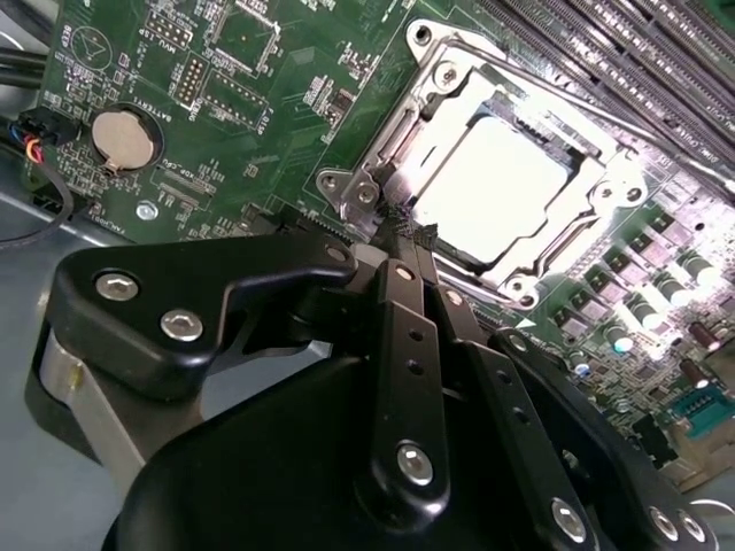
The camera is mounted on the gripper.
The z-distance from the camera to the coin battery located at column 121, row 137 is 5.9 inches.
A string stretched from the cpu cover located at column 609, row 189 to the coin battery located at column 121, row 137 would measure 6.5 inches.
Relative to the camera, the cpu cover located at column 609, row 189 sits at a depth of 6.2 inches.
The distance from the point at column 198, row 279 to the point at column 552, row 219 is 5.0 inches.
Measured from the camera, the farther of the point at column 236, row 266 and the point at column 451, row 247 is the point at column 451, row 247.
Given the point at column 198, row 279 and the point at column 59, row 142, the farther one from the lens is the point at column 59, row 142.
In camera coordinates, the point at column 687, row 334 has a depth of 7.7 inches.
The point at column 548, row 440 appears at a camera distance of 3.1 inches.
